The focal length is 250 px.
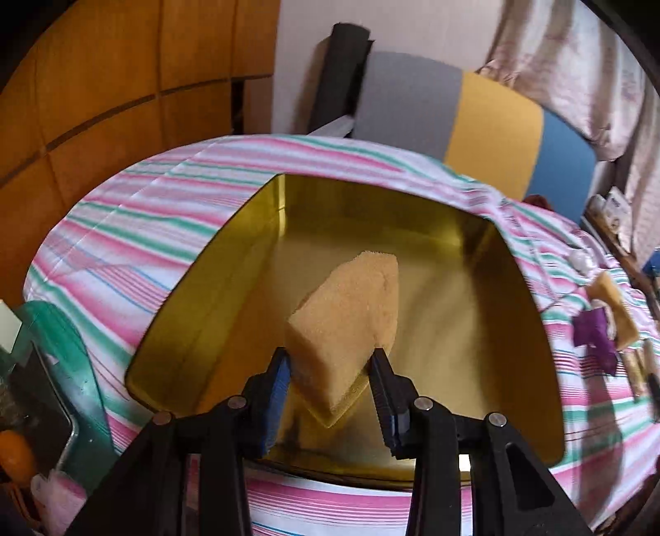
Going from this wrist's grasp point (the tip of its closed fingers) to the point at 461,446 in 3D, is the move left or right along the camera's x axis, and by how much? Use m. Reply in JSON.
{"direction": "right", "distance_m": 0.044}

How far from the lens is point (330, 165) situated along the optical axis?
0.41 m

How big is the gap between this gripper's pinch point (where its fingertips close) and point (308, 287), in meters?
0.11

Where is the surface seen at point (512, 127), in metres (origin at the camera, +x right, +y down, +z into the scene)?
(0.711, -0.622, 0.629)

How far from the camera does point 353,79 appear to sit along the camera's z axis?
2.567 ft

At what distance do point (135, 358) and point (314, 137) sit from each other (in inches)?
19.96

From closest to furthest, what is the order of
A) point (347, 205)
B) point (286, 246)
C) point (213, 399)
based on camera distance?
point (213, 399), point (286, 246), point (347, 205)

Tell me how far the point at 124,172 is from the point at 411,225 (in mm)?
621

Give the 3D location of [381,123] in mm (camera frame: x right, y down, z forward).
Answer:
(207, -632, 805)

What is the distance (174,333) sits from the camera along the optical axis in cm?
14.7

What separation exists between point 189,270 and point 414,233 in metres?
0.26

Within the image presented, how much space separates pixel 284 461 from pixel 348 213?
0.27m

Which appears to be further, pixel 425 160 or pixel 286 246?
pixel 425 160

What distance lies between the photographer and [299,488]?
0.385 feet

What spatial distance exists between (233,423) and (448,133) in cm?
103.9

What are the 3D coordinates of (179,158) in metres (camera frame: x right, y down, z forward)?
(-0.328, -0.289, 0.435)

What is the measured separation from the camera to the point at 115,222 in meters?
0.27

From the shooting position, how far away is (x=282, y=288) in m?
0.23

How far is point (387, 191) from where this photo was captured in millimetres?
272

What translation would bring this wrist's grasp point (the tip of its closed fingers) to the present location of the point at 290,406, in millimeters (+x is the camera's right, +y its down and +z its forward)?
(-24, 44, 24)

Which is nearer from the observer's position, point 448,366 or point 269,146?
point 448,366

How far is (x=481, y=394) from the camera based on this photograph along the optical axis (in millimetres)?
167

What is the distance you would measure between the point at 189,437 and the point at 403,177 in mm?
466

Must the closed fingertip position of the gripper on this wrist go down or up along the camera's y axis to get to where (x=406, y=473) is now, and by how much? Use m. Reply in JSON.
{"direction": "down", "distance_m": 0.084}

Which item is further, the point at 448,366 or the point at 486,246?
the point at 486,246

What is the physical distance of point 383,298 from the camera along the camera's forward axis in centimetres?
11.1

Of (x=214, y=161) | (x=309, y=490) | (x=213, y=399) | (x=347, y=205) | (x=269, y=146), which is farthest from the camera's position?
(x=269, y=146)
